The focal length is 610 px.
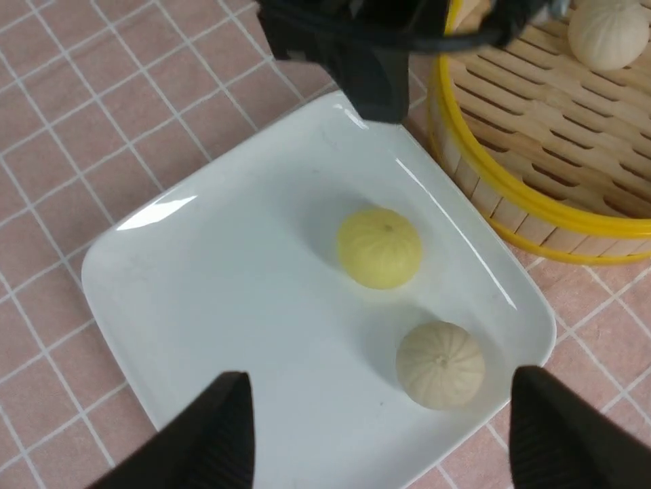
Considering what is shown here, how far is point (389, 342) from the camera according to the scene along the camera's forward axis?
0.400 metres

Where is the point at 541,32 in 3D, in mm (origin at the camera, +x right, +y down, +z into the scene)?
(159, -156, 450)

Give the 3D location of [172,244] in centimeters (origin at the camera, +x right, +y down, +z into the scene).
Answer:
(-10.6, 0.0, 43.4)

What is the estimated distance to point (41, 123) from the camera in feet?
1.578

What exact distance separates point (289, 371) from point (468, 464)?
126 mm

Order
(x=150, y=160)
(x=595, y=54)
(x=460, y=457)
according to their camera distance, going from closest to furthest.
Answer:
1. (x=460, y=457)
2. (x=595, y=54)
3. (x=150, y=160)

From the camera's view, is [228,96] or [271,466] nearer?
[271,466]

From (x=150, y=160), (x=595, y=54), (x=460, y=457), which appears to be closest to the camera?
(x=460, y=457)

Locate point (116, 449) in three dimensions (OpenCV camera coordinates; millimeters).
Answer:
(-131, 129, 392)

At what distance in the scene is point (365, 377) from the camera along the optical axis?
0.394 meters

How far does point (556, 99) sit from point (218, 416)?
399 millimetres

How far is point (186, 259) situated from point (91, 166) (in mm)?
108

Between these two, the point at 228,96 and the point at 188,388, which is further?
the point at 228,96

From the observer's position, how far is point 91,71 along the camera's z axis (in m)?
0.495

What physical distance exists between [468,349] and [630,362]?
0.116 m

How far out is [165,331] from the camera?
414 millimetres

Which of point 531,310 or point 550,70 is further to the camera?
point 550,70

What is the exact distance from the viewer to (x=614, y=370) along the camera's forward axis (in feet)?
1.274

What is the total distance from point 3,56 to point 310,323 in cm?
33.1

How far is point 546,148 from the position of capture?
1.378ft

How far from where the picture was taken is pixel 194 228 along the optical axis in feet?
1.435

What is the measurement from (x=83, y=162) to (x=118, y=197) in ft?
0.134

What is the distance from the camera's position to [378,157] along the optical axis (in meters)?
0.447
